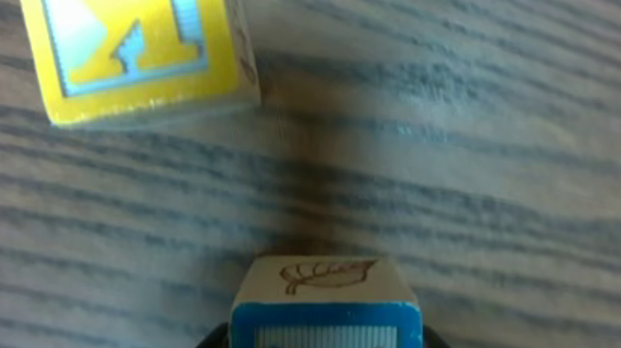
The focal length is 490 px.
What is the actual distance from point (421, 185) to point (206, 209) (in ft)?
0.15

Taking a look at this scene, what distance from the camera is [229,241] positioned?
10.5 cm

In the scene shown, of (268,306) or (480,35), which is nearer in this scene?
(268,306)

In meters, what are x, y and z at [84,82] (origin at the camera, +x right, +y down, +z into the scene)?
(-0.033, -0.013, 0.073)

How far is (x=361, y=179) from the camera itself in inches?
4.08

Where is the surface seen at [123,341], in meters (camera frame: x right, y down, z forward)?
(-0.040, 0.036, 0.107)

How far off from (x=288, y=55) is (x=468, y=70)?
38 millimetres

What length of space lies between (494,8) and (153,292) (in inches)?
3.69

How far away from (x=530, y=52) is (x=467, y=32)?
0.01m

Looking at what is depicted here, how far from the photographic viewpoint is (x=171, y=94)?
2.86 inches

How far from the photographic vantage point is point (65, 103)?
0.239 feet

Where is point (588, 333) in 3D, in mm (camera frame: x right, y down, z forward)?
(61, 35, 106)

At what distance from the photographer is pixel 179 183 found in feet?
0.34

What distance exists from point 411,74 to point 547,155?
0.111 ft

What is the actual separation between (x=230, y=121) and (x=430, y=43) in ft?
0.15

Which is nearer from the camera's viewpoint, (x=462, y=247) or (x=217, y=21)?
(x=217, y=21)

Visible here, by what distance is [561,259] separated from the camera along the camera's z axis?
0.10 m

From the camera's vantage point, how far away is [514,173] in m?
0.10

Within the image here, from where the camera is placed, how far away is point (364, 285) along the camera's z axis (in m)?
0.08

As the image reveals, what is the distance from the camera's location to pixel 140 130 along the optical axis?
10.3 centimetres
